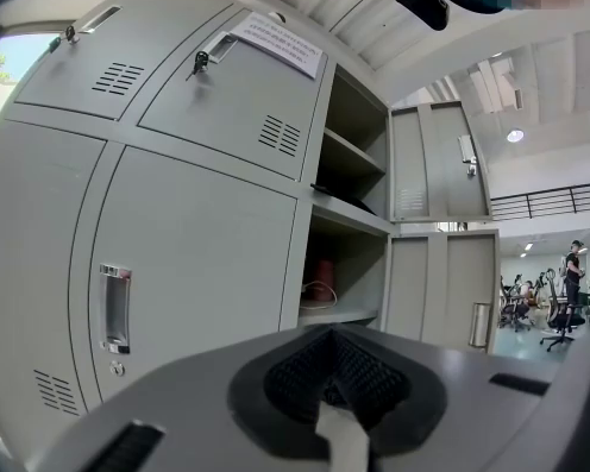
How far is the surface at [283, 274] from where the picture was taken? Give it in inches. The surface at [283, 274] sits about 10.8 in away.
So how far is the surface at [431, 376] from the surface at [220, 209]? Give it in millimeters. The distance is about 263 mm.
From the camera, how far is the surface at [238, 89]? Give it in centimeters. 25.9 cm from the camera.
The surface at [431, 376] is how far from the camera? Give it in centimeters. Depth: 4.4 cm.
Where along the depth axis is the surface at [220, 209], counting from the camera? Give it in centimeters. Its depth is about 24.1 cm.
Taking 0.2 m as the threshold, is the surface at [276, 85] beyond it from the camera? yep
